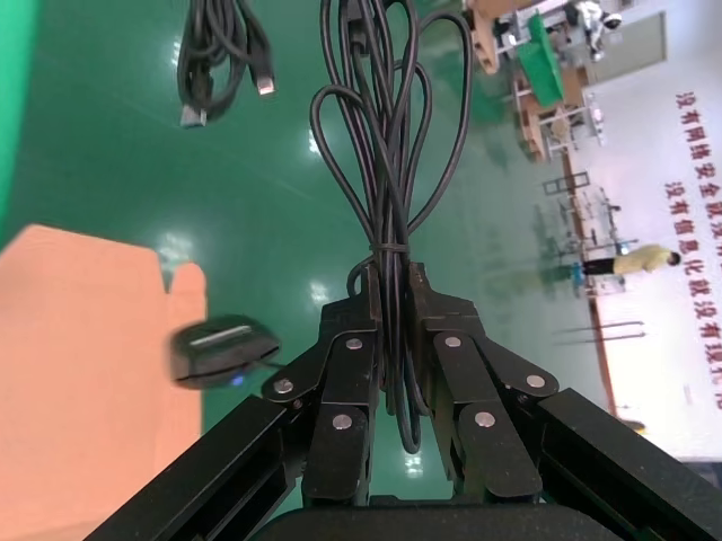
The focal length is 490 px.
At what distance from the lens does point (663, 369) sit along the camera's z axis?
497.7 cm

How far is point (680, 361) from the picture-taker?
16.115 feet

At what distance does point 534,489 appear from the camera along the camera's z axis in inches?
2.87

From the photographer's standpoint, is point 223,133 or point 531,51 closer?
point 223,133

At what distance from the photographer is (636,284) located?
16.949ft

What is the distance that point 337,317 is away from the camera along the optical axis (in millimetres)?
128

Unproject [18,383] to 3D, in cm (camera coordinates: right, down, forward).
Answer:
(-29.6, 9.8, 42.1)

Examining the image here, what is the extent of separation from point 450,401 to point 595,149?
609.4 cm

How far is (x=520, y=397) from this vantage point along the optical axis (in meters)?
0.098

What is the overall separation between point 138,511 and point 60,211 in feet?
1.812

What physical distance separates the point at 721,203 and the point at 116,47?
18.924ft

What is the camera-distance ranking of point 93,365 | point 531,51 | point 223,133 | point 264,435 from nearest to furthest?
point 264,435, point 93,365, point 223,133, point 531,51

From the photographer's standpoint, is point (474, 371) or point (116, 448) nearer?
point (474, 371)

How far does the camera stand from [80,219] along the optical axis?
0.548 meters

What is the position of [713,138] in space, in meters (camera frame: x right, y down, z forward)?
(3.565, -1.339, 4.926)

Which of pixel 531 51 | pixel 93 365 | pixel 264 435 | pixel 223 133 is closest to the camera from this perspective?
pixel 264 435

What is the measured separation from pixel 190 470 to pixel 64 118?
600 mm

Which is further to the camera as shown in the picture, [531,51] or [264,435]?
[531,51]

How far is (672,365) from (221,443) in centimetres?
588.5

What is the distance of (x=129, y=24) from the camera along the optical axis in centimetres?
65.0

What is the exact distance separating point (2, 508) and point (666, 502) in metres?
0.494

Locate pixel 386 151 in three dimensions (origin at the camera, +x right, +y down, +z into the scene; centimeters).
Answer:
(0.7, -3.4, 13.9)

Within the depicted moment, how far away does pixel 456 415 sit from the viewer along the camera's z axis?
0.306ft
